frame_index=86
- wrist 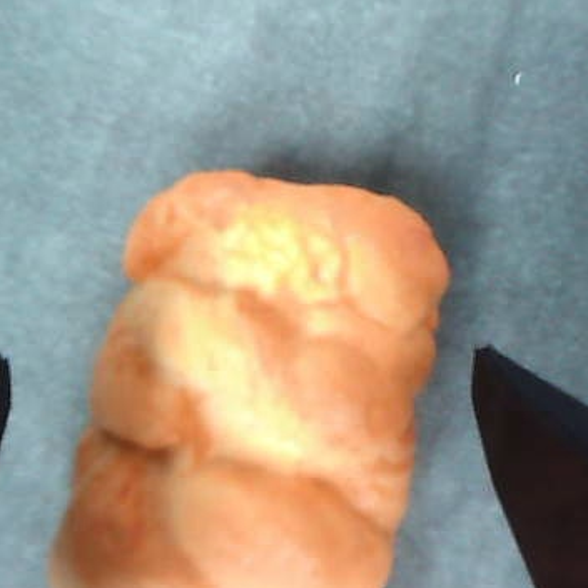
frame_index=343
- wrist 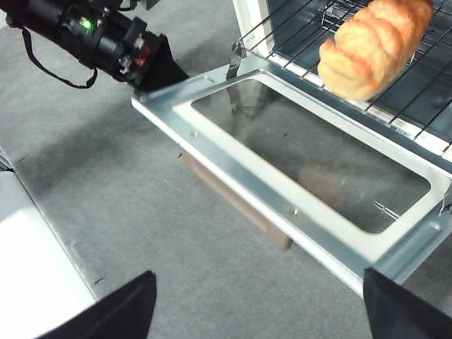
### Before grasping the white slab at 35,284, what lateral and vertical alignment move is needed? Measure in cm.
22.9 cm to the left, then 15.9 cm down.

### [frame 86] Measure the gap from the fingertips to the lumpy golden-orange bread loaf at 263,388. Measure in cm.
Approx. 1.1 cm.

